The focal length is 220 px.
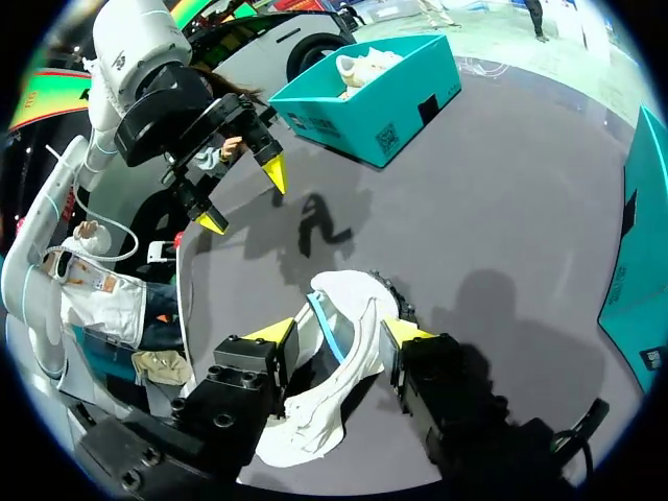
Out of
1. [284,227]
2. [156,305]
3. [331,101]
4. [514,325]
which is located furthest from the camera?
[156,305]

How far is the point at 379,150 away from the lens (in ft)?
1.081

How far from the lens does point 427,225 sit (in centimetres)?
27.1

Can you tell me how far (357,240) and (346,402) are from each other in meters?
0.222

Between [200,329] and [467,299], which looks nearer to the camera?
[467,299]

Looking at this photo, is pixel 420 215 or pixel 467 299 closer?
pixel 467 299

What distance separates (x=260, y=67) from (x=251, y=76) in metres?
0.148

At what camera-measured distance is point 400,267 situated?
0.266 metres

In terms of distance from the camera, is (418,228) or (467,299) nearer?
(467,299)

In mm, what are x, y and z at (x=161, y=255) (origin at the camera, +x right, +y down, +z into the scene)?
(-1447, 119, 1378)

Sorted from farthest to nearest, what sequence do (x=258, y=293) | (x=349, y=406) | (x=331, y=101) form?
(x=258, y=293) > (x=331, y=101) > (x=349, y=406)

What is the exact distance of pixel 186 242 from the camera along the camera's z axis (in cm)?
71.7

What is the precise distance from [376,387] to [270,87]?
104.04 inches

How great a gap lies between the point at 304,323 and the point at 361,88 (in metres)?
0.300

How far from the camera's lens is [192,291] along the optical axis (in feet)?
1.719

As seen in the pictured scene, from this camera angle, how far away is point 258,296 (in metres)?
0.371

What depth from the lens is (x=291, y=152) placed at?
55.1 centimetres

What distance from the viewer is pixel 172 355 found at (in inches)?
46.04

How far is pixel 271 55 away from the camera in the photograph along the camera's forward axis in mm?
1693

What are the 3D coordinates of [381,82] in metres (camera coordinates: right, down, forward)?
(0.062, -0.228, 0.257)

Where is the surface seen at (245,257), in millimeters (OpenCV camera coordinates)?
(-199, 35, 444)

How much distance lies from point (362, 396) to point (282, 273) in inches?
9.17

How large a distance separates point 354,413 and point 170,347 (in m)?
1.088
